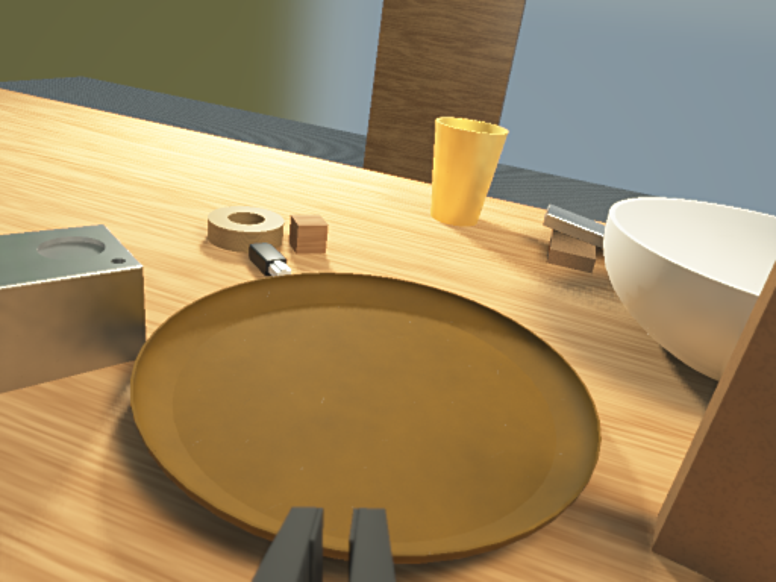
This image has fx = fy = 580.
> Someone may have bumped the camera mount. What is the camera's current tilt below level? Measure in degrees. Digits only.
25
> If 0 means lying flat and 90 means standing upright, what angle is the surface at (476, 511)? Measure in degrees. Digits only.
0
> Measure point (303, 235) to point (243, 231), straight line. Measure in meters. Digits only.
0.050
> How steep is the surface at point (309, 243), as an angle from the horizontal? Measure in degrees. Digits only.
90
